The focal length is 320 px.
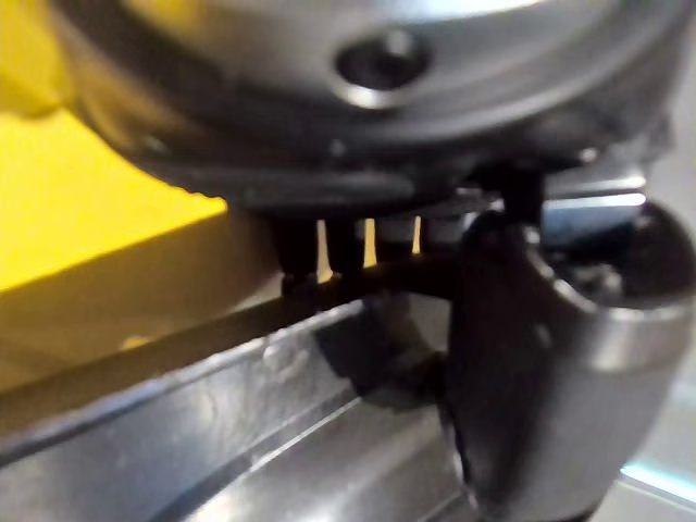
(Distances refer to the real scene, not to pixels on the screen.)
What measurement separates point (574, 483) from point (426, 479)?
0.121 feet

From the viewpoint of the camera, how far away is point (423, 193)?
6.3 centimetres

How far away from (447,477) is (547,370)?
53 millimetres

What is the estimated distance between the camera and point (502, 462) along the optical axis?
6.0 cm

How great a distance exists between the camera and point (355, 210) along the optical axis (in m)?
0.073

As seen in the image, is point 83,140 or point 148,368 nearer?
point 148,368

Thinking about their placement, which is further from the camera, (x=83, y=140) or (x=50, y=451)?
(x=83, y=140)

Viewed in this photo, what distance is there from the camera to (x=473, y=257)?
0.061 meters

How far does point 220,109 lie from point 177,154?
15 millimetres

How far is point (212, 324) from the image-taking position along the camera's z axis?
3.11 inches

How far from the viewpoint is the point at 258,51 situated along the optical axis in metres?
0.042

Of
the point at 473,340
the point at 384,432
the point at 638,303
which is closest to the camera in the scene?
the point at 638,303

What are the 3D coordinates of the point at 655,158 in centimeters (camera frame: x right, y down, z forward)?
(4.5, -1.9, 4.9)

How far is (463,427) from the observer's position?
6.9 centimetres

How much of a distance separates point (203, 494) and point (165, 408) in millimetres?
21

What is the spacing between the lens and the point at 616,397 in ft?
0.155

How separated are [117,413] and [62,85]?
0.218ft

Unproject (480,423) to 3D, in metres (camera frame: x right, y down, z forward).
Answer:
(0.023, 0.029, 0.064)

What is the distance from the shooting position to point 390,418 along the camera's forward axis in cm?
8.4

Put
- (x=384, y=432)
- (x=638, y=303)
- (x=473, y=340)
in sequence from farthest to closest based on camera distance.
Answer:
(x=384, y=432), (x=473, y=340), (x=638, y=303)

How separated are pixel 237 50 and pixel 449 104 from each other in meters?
0.029

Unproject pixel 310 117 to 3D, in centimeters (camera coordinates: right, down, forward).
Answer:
(-0.8, -2.4, 4.8)

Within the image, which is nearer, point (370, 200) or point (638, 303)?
point (638, 303)
